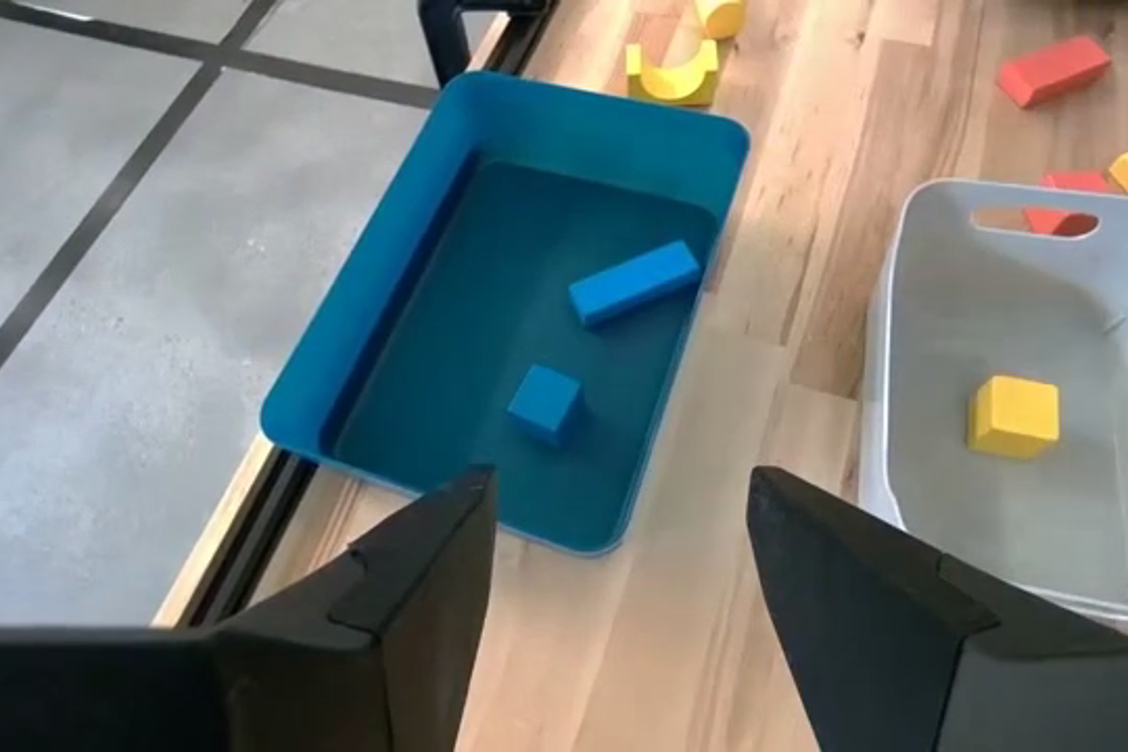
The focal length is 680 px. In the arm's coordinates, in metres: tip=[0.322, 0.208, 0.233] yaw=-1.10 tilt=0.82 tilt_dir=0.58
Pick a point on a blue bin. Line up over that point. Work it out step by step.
Blue bin: at (556, 178)
Spot straight below the gripper: (653, 649)
Gap right in the image ≈ -0.048 m
Gap up in the image ≈ 0.293 m
Image right, in the arm's axes = (cos(yaw), sin(yaw)) = (cos(-1.10), sin(-1.10)) = (0.454, -0.891)
Image up, in the arm's axes = (-sin(yaw), cos(yaw)) = (0.891, 0.454)
Move = gap right × image right + gap up × image up = -0.048 × (0.454, -0.891) + 0.293 × (0.891, 0.454) = (0.239, 0.176) m
Target = tip + move = (0.322, 0.208) + (0.239, 0.176) = (0.561, 0.384) m
Length of the move = √(0.239² + 0.176²) = 0.297 m
Lined up before moving (within 0.02 m)? 0.297 ≥ 0.02, so no
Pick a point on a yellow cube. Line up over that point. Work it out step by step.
Yellow cube: at (1016, 404)
Spot straight below the gripper: (653, 649)
Gap right in the image ≈ 0.182 m
Gap up in the image ≈ 0.107 m
Image right, in the arm's axes = (cos(yaw), sin(yaw)) = (cos(-1.10), sin(-1.10)) = (0.454, -0.891)
Image up, in the arm's axes = (-sin(yaw), cos(yaw)) = (0.891, 0.454)
Move = gap right × image right + gap up × image up = 0.182 × (0.454, -0.891) + 0.107 × (0.891, 0.454) = (0.178, -0.114) m
Target = tip + move = (0.322, 0.208) + (0.178, -0.114) = (0.500, 0.094) m
Length of the move = √(0.178² + (-0.114)²) = 0.211 m
Lined up before moving (within 0.02 m)? 0.211 ≥ 0.02, so no
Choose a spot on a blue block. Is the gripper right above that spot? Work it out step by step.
Blue block: at (663, 270)
Spot straight below the gripper: (653, 649)
Gap right in the image ≈ 0.017 m
Gap up in the image ≈ 0.205 m
Image right, in the arm's axes = (cos(yaw), sin(yaw)) = (cos(-1.10), sin(-1.10)) = (0.454, -0.891)
Image up, in the arm's axes = (-sin(yaw), cos(yaw)) = (0.891, 0.454)
Move = gap right × image right + gap up × image up = 0.017 × (0.454, -0.891) + 0.205 × (0.891, 0.454) = (0.190, 0.078) m
Target = tip + move = (0.322, 0.208) + (0.190, 0.078) = (0.512, 0.286) m
Length of the move = √(0.190² + 0.078²) = 0.205 m
Lined up (within 0.02 m)? 0.205 ≥ 0.02, so no
